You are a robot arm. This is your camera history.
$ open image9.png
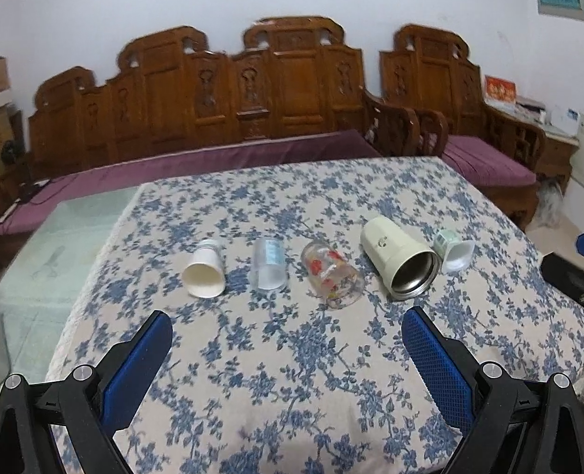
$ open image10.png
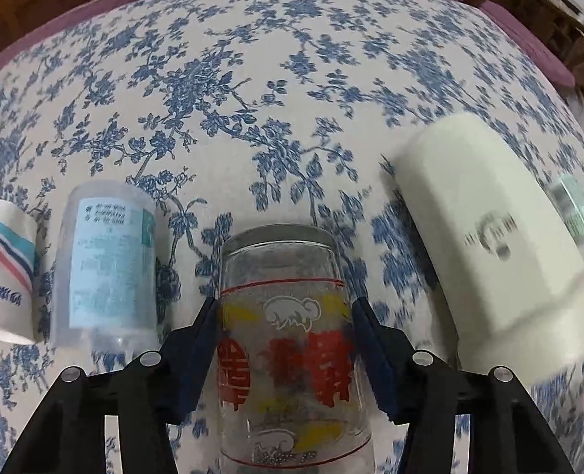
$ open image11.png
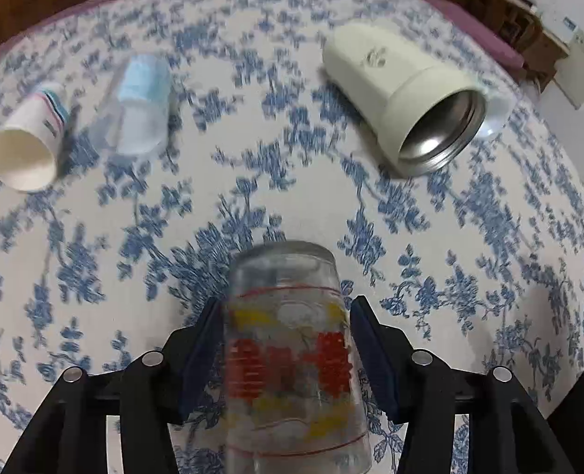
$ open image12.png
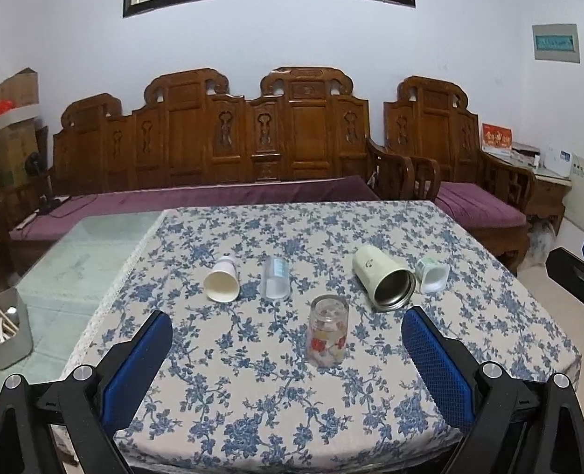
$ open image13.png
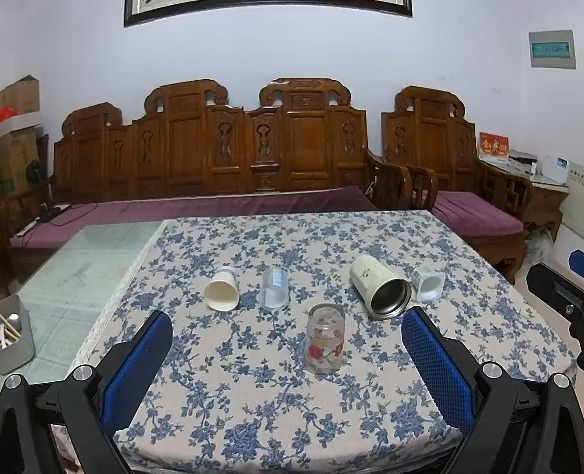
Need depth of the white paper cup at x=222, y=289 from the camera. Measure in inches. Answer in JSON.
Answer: {"value_in": 21.3}
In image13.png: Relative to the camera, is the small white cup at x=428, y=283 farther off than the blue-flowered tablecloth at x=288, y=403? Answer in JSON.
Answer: {"value": true}
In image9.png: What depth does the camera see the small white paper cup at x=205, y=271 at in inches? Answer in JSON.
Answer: {"value_in": 16.7}
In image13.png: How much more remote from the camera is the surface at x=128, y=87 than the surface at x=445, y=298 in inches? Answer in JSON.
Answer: {"value_in": 33.0}
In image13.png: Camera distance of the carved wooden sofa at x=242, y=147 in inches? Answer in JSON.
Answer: {"value_in": 61.1}
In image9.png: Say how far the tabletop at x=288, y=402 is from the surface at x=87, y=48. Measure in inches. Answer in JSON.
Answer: {"value_in": 74.7}
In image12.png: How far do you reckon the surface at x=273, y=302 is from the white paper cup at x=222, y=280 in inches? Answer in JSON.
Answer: {"value_in": 4.2}
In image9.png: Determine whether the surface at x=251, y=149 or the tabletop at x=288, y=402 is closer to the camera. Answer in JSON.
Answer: {"value": "tabletop at x=288, y=402"}
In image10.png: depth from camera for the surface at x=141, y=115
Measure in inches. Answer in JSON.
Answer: {"value_in": 7.7}
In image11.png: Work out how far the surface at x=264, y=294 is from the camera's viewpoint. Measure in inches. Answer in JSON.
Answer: {"value_in": 4.4}
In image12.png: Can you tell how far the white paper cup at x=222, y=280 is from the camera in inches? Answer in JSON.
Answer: {"value_in": 20.9}
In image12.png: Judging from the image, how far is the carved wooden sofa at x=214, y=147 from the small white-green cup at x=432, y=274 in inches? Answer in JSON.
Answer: {"value_in": 53.4}
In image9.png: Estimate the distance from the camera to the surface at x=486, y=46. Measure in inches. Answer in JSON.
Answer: {"value_in": 46.8}
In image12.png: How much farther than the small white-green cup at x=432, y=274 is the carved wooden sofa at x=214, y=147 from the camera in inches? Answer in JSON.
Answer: {"value_in": 38.8}
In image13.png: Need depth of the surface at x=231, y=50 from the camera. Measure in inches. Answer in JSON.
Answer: {"value_in": 54.1}
